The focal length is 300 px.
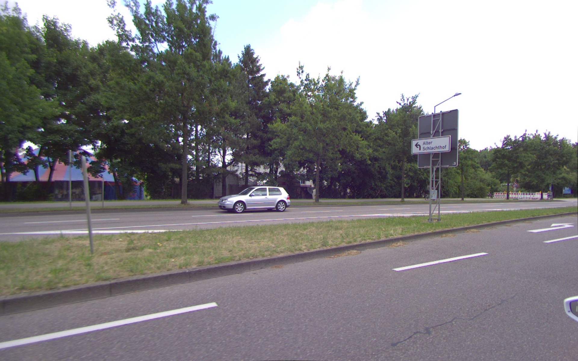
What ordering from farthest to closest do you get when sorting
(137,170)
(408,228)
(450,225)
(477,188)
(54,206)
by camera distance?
(477,188)
(137,170)
(54,206)
(450,225)
(408,228)

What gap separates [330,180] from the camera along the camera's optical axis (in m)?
37.1

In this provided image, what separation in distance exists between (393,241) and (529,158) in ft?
156

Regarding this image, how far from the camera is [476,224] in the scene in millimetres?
10242

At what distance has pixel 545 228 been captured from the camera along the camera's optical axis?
10087mm

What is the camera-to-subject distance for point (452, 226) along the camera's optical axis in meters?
9.43

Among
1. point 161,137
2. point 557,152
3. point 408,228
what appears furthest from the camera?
point 557,152

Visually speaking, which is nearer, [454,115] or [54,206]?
[454,115]

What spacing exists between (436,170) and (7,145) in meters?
46.0

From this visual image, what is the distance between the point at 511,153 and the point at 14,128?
49.3 metres

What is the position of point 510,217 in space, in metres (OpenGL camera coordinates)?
(8.99, -1.36, -12.16)

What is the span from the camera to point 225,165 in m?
29.3

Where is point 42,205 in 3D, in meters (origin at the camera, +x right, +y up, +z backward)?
(-11.60, -1.04, -13.85)

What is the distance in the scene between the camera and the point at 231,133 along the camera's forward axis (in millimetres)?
27171

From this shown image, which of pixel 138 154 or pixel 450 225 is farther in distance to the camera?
pixel 138 154

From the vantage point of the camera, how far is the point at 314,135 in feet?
86.0

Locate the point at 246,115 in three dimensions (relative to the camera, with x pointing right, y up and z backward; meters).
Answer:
(-4.44, 6.36, -29.14)

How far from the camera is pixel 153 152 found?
3047cm

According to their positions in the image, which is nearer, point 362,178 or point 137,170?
point 137,170

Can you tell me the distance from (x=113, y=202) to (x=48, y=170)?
21.7 m

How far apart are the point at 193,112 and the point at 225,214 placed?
9.65 meters

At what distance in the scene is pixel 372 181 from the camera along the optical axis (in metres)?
38.9

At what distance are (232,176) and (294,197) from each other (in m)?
19.7
